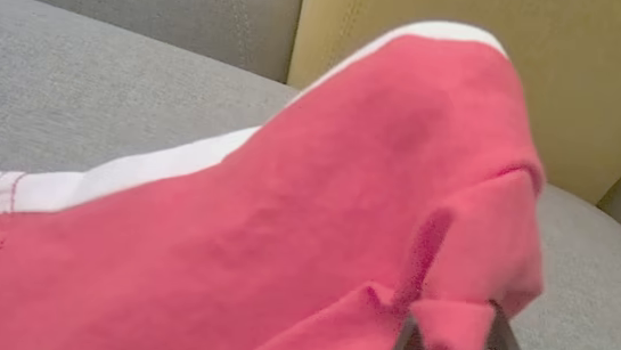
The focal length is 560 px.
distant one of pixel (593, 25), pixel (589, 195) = pixel (589, 195)
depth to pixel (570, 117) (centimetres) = 42.7
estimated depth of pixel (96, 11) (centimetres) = 46.9
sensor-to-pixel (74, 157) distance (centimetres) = 24.9
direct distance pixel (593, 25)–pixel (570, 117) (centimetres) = 7.7
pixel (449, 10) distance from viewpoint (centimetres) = 38.7
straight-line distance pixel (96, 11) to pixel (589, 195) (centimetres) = 41.9
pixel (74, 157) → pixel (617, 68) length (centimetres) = 35.4
